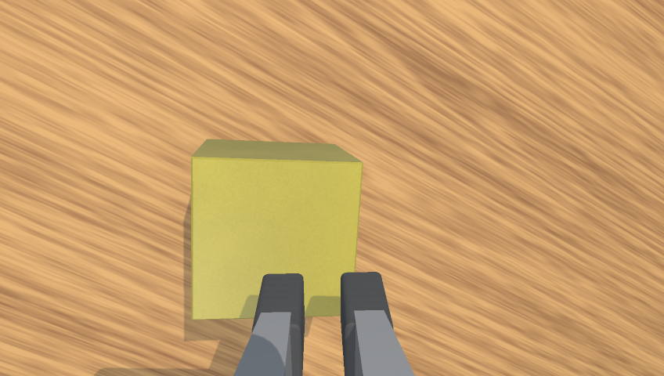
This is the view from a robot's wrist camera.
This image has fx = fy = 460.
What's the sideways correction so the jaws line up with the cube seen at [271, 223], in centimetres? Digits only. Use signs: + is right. -1.5
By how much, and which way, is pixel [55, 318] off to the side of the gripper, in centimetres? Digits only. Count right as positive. -10.9
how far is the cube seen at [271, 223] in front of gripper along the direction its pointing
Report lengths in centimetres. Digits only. 2.4
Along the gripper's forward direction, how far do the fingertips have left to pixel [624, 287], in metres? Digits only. 0.091
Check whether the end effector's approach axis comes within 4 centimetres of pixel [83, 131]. No.
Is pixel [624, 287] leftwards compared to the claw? No.
